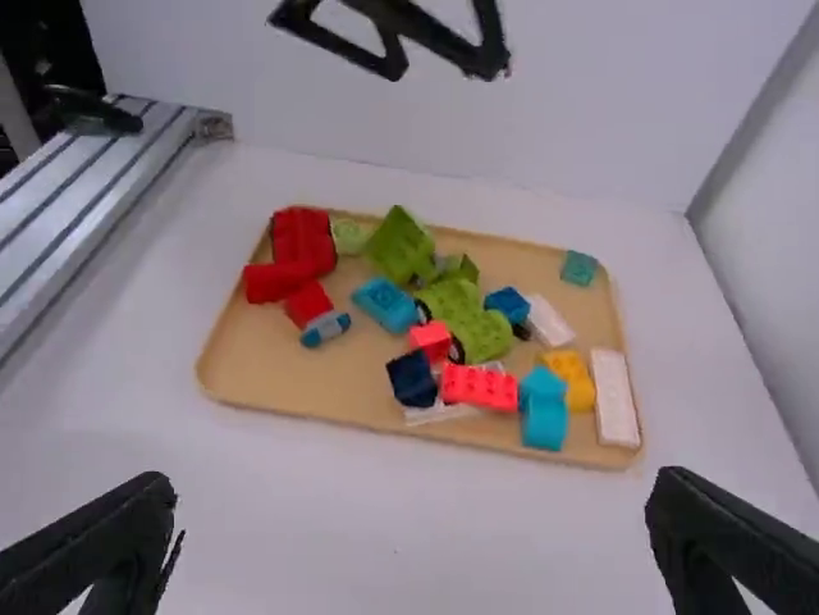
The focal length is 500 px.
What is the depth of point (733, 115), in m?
0.588
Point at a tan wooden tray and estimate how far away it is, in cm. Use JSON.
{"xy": [254, 365], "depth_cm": 42.9}
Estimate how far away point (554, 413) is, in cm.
39.9
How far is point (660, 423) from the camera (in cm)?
44.6
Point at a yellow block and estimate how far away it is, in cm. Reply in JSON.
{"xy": [567, 365], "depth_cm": 44.9}
